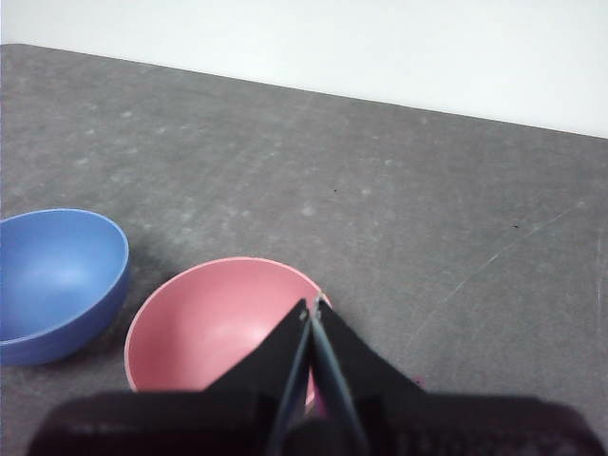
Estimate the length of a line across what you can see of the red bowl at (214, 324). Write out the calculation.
Physical size: about 14.2 cm
Opposite edges: (126, 373), (290, 266)
Apparent size = sqrt((290 - 126)^2 + (373 - 266)^2) = 196 px
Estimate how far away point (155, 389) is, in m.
0.306
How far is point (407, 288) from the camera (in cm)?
44.3
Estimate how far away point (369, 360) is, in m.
0.091
